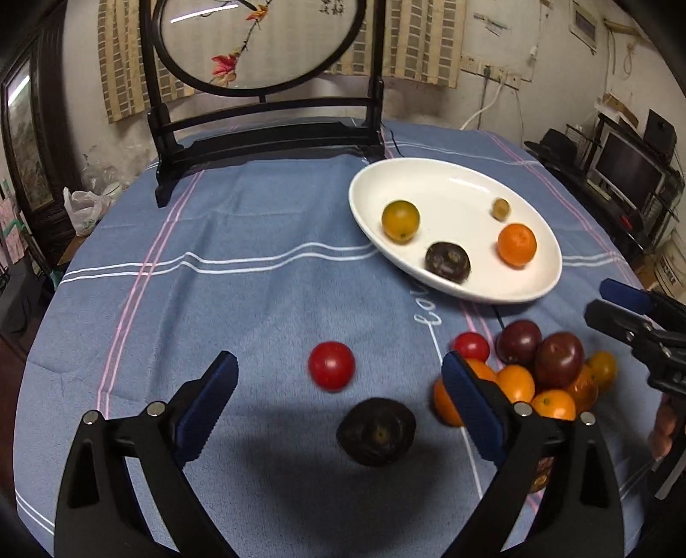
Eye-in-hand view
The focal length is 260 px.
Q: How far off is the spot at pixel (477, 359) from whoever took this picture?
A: 0.158 m
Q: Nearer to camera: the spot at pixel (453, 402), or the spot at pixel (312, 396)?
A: the spot at pixel (453, 402)
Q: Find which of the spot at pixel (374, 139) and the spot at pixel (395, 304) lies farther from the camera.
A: the spot at pixel (374, 139)
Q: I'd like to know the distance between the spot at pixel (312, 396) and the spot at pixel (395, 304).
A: 0.097 m
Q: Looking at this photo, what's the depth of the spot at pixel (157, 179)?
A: 0.306 m
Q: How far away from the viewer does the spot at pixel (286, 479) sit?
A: 0.124 m
